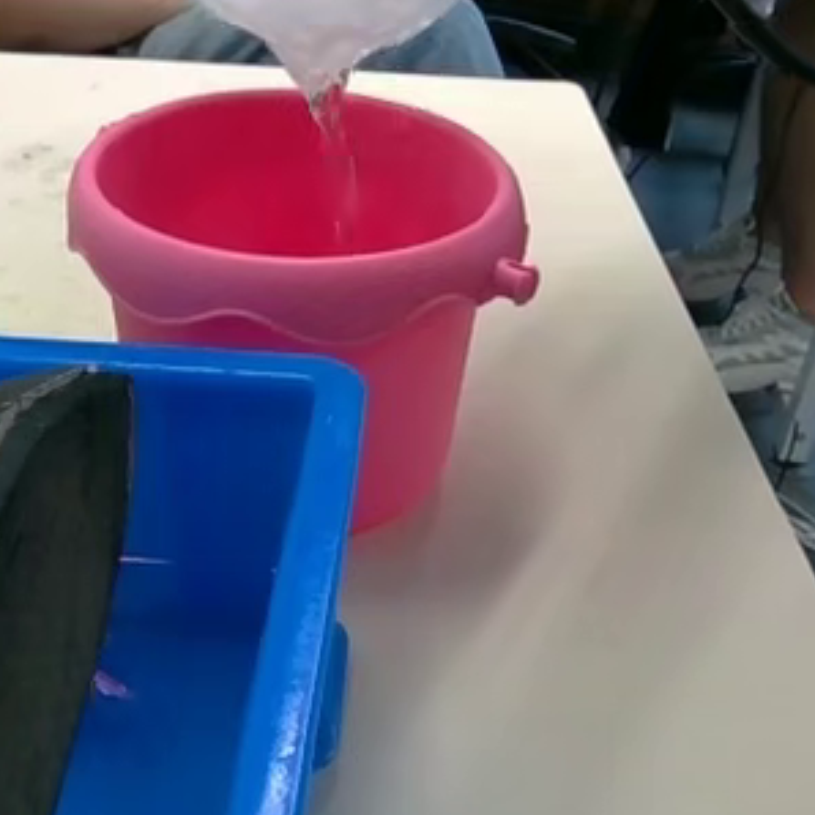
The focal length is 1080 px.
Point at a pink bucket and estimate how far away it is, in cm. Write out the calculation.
Position in the image: (206, 195)
Edge pixels: (145, 112), (464, 371)
Apparent span = √((464 - 145)² + (371 - 112)²) = 411 px
True span ≈ 11.9 cm
Distance from the camera = focal length · true span / apparent span = 1080 · 11.9 / 411 = 31.3 cm
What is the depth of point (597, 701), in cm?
27.8
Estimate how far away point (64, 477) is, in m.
0.077
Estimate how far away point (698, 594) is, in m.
0.310
